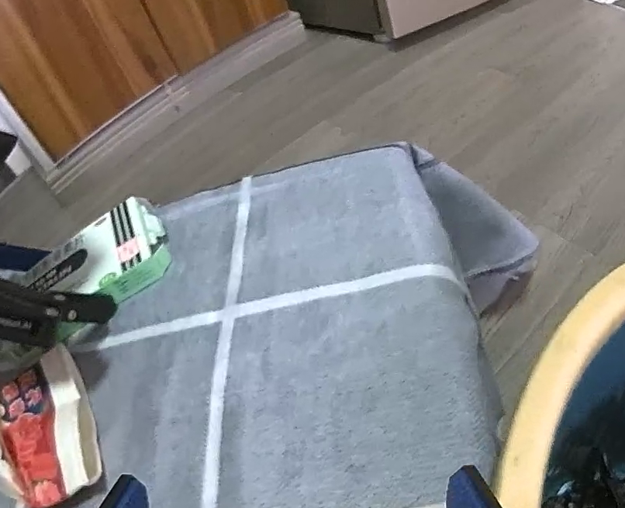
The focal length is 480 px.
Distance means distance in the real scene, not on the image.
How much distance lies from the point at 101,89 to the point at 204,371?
2.472 feet

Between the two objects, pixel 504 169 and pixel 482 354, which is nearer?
pixel 482 354

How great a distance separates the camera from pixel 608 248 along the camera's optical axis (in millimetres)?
491

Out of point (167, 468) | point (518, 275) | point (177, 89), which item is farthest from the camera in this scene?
point (177, 89)

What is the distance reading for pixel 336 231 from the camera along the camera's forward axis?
26.8 centimetres

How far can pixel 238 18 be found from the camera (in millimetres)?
904

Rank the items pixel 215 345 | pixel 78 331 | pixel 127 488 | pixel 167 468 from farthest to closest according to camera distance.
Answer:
pixel 78 331 → pixel 215 345 → pixel 167 468 → pixel 127 488

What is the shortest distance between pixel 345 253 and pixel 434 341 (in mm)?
73

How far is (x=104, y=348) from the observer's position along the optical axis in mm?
265

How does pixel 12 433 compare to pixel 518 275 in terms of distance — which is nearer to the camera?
pixel 12 433

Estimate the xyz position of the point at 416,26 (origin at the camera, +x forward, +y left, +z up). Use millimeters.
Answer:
(893, -210, 478)

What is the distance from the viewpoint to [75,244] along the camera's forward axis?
1.012ft

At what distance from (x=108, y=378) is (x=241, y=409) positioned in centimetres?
9.3

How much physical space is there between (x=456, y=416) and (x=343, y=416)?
0.048 metres

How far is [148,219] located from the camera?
12.06 inches

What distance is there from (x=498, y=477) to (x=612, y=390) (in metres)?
0.136

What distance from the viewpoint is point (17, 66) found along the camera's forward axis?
2.182 feet

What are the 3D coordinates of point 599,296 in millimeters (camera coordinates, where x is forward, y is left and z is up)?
(166, -114, -12)

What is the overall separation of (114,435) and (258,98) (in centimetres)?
78.1

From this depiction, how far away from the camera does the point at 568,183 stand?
57.2 centimetres

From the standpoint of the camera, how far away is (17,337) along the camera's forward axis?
211 mm

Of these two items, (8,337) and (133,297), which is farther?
(133,297)

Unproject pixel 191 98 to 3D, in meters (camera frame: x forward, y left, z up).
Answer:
(0.931, 0.243, 0.330)
